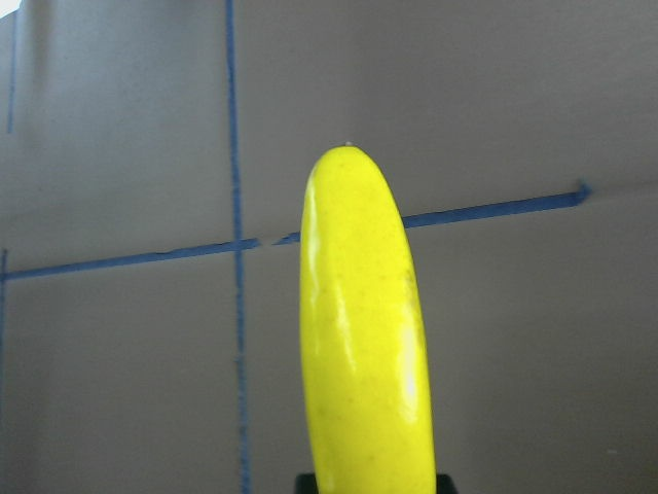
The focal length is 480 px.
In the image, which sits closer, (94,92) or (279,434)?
(279,434)

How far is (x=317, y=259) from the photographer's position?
0.450 feet

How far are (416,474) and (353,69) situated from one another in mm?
389

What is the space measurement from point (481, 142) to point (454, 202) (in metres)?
0.051

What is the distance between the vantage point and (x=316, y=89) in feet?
1.490

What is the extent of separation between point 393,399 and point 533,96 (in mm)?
322

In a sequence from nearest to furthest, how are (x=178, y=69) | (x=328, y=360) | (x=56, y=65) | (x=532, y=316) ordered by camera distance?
(x=328, y=360) < (x=532, y=316) < (x=178, y=69) < (x=56, y=65)

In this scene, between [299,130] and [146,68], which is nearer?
[299,130]

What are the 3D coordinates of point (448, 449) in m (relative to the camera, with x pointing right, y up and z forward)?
(0.090, -0.155, 0.362)

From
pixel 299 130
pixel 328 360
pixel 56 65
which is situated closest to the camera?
pixel 328 360

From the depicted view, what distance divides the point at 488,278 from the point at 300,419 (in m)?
0.204

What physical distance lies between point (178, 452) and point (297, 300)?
8.04 inches

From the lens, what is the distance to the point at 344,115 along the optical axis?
437 millimetres

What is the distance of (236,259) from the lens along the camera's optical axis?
0.473 meters

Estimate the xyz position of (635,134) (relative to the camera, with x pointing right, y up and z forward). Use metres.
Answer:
(0.213, 0.078, 0.331)

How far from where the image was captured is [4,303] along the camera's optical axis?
2.099 feet

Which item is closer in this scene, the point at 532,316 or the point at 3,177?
the point at 532,316

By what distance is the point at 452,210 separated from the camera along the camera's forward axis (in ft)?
1.257

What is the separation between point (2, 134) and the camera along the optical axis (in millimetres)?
688

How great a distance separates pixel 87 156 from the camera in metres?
0.595

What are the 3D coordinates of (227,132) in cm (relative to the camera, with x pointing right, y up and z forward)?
(-10.7, 11.8, 49.7)

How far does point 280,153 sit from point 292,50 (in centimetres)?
10.4

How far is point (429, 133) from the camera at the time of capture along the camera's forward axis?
399 mm
